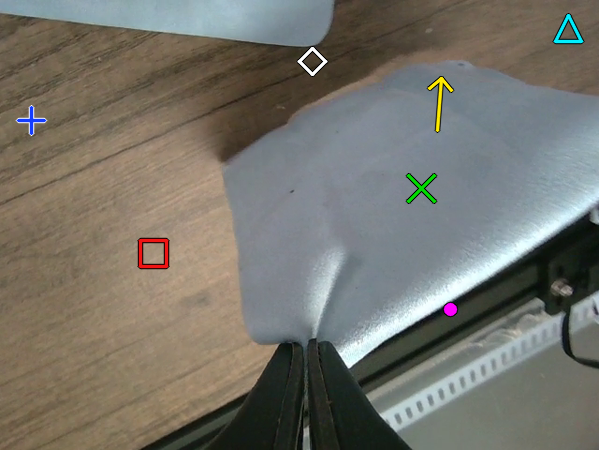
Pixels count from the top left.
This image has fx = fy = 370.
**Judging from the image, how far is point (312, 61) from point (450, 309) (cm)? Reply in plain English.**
They're about 20.7 centimeters apart.

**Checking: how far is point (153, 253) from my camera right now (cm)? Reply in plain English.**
Point (153, 253) sits about 18.8 centimeters away.

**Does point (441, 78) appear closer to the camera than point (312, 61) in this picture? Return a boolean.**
True

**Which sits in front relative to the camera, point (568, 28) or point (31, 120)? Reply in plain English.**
Point (31, 120) is nearer the lens.

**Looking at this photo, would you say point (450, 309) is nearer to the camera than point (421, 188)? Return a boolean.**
False

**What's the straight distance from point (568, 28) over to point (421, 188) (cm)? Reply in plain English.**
17.6 centimeters

